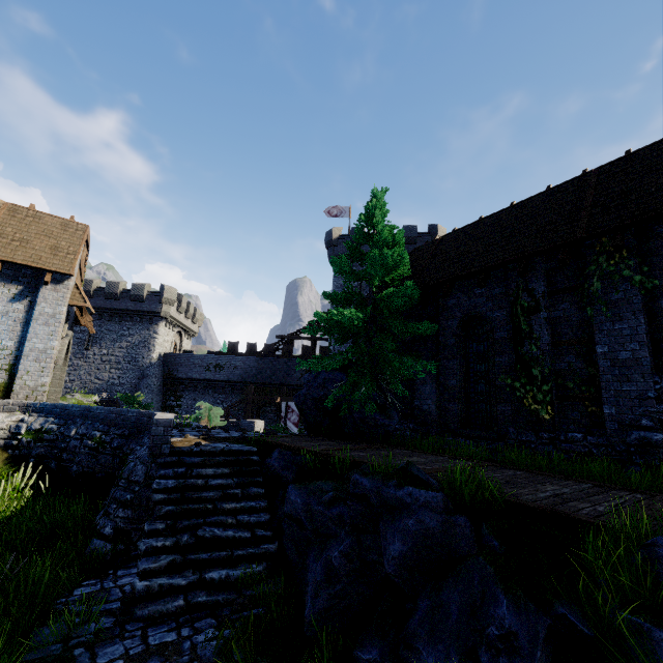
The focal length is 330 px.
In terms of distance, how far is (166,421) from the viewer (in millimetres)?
7566

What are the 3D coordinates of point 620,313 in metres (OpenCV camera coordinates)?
(7.11, -0.45, 8.16)

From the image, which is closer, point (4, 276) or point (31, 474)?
point (31, 474)

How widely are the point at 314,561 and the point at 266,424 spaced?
29.5m

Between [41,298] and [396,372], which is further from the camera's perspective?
[41,298]

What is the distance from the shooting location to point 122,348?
1313 inches

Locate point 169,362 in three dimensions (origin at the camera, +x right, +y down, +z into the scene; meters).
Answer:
(-17.06, 3.22, 34.88)

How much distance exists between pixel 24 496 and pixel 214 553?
7726mm

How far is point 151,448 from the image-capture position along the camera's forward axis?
24.1 ft

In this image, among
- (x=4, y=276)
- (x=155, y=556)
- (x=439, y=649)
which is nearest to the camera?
(x=439, y=649)

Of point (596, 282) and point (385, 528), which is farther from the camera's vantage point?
point (596, 282)

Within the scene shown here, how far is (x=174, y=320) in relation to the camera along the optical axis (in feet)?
120

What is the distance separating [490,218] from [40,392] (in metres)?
19.4

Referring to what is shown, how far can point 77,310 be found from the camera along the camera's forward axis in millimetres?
16891

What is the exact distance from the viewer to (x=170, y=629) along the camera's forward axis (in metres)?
4.57

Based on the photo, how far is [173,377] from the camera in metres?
34.4

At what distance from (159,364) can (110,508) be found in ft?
98.9

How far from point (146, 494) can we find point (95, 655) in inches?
120

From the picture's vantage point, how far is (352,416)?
10.8 metres

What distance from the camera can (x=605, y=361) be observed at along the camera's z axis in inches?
324

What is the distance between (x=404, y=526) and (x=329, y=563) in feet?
5.01

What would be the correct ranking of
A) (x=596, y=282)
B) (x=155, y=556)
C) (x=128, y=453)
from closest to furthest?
(x=155, y=556)
(x=596, y=282)
(x=128, y=453)

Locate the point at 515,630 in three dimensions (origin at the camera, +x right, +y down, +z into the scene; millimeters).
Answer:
(1468, 2386, 2646)
